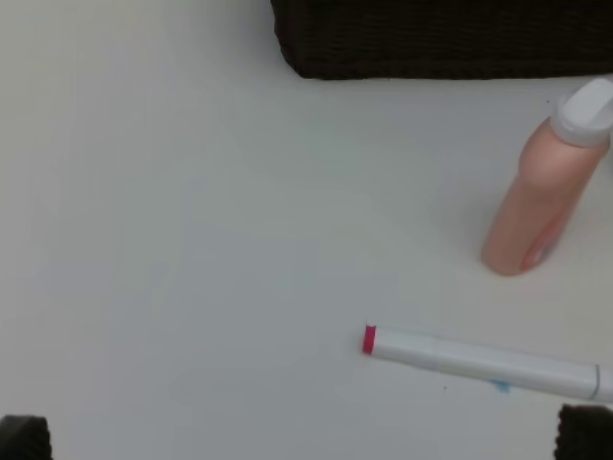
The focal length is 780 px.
Which is the closer of the two, the spot at x=605, y=27 or the spot at x=314, y=288?
=> spot at x=314, y=288
i need the depth for the spot at x=229, y=168
Give it in inches. Digits only.
=> 20.0
Which one is closer to the lens, the spot at x=468, y=65 or the spot at x=423, y=252, in this image?
=> spot at x=423, y=252
